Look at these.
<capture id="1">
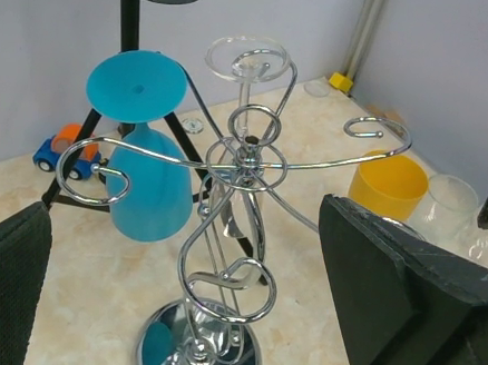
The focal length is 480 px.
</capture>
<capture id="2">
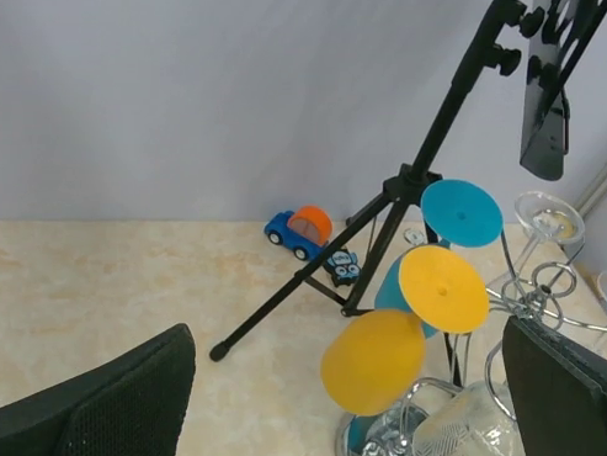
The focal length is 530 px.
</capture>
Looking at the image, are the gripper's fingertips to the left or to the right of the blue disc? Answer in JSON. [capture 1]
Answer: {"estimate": "right"}
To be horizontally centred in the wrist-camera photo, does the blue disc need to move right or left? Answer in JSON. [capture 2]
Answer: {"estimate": "left"}
